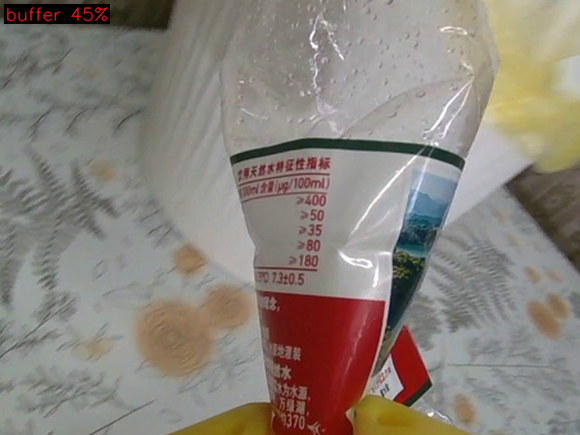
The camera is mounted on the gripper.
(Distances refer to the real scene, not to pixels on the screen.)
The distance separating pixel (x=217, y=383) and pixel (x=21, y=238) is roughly 13.2 centimeters.
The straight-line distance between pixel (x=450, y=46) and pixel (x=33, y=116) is 31.3 centimeters.
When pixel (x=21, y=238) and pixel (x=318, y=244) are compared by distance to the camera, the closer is pixel (x=318, y=244).
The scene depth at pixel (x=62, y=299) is 26.1 centimeters.
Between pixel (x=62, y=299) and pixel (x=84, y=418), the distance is 6.4 centimeters.
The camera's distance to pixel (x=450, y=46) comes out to 8.4 centimeters.
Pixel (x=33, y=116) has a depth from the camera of 32.8 centimeters.
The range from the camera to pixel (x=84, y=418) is 23.0 centimeters.
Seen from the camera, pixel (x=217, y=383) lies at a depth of 27.3 centimeters.
